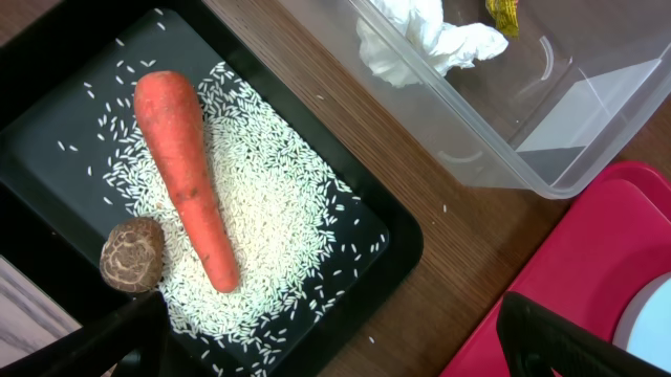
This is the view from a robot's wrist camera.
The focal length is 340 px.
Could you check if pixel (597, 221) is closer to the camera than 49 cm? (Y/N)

Y.

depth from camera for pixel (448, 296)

27.7 cm.

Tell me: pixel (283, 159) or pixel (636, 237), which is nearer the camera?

Pixel (283, 159).

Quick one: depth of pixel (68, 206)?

22.8 cm.

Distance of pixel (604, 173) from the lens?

29.9 cm.

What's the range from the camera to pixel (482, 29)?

23.7 cm.

